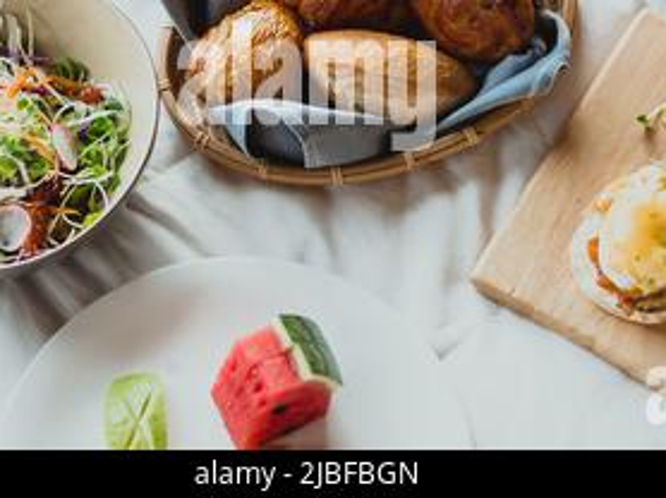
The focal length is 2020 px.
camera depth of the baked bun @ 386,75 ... 4.0 ft
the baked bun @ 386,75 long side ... 0.3 ft
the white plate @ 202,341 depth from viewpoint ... 4.0 ft
